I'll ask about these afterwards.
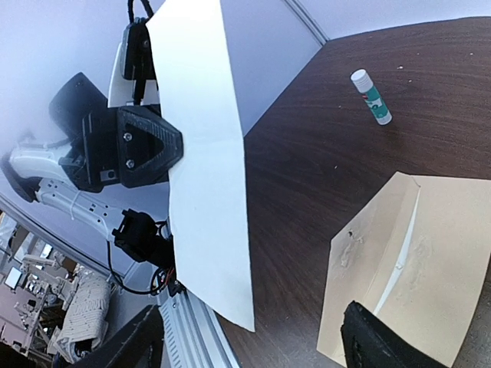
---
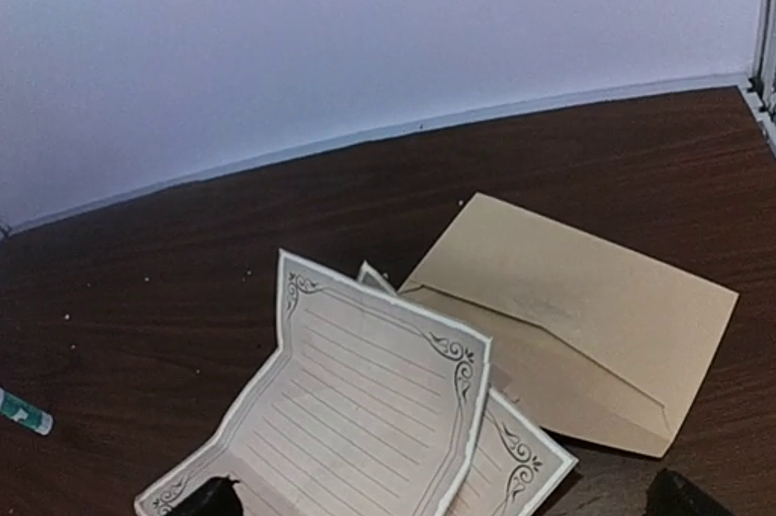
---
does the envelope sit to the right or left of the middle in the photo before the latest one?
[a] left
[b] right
b
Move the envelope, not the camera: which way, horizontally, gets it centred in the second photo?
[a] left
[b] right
a
